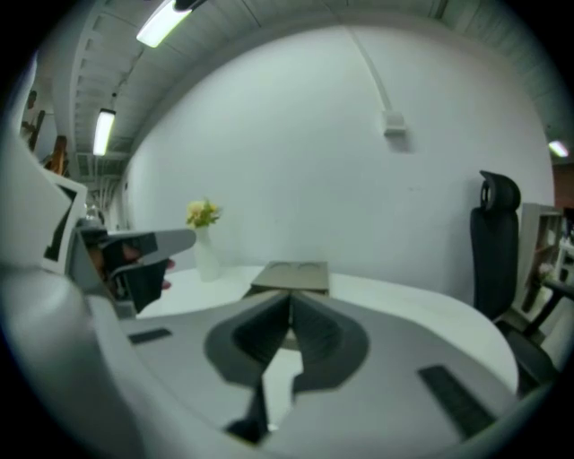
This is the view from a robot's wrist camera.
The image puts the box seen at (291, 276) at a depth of 43.9 centimetres.
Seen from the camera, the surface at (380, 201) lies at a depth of 44.7 centimetres.
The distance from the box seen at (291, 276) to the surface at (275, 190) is 36.3 centimetres.
